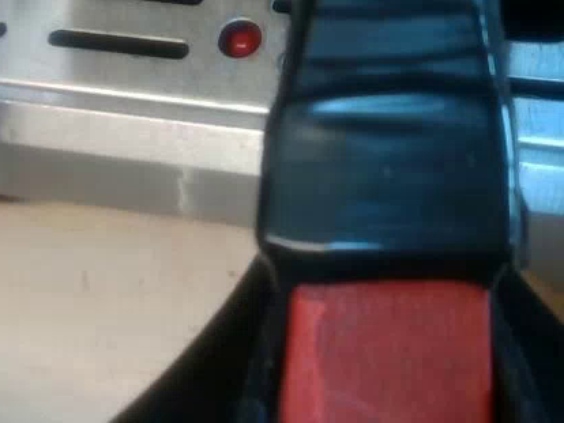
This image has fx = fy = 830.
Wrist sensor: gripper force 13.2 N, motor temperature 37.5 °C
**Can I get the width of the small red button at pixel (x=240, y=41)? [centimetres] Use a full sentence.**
Width-wise, the small red button at pixel (x=240, y=41) comes in at 1.1 centimeters.

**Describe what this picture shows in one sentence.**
A close-up shows a glossy black object with a red piece below it, in front of a silver metal panel with openings and a small round red part, beside a pale surface.

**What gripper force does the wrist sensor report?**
The gripper force is 13.2 N.

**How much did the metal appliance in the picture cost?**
I can't tell its price from the photo.

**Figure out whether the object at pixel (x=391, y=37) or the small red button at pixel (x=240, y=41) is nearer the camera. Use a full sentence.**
Out of the small red button at pixel (x=240, y=41) and the object at pixel (x=391, y=37), closest to the camera is the object at pixel (x=391, y=37).

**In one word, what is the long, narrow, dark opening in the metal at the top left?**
Slot

